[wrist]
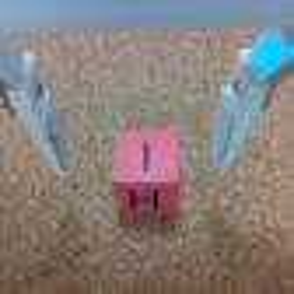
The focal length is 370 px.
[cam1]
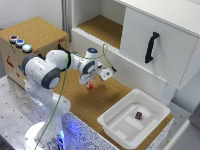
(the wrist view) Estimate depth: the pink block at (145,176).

From where the picture was taken, the pink block at (145,176) is about 192mm away.

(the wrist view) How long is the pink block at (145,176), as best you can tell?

End to end, the pink block at (145,176) spans about 48mm.

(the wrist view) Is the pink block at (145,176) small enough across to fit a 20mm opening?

no

